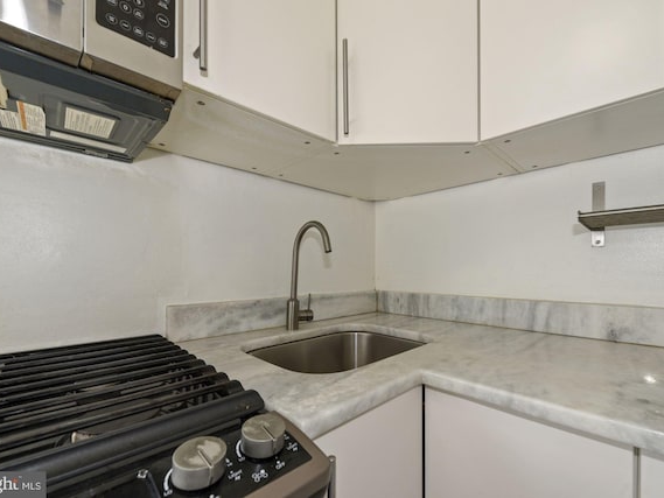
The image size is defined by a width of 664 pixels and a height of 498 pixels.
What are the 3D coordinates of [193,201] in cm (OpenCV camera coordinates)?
(-47, -16, 104)

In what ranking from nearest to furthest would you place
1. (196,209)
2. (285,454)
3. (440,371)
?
(285,454)
(440,371)
(196,209)

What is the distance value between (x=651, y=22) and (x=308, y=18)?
0.81 meters

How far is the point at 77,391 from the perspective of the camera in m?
0.56

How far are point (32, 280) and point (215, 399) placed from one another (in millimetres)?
626

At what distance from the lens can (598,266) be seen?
99cm

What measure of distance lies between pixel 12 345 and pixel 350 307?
1.14 metres

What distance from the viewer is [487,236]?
1255 mm

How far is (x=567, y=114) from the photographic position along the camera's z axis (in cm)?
75

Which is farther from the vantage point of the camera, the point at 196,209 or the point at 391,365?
the point at 196,209

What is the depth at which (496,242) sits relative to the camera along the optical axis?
1.23 m

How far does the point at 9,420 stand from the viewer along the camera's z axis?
0.45 metres

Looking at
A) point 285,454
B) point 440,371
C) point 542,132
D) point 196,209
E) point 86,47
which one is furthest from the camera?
point 196,209

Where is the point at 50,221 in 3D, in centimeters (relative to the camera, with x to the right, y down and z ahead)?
(-72, -7, 79)

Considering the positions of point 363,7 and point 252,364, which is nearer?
point 252,364

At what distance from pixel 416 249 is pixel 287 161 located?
772mm

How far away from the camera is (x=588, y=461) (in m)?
0.52

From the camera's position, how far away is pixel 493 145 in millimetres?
909

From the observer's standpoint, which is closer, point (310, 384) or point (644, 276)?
point (310, 384)

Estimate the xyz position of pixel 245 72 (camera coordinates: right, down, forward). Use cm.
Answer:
(-21, -42, 73)

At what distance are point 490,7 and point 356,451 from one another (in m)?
1.17

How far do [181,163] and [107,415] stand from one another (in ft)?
2.61

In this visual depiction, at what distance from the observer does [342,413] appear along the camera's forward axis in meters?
0.54
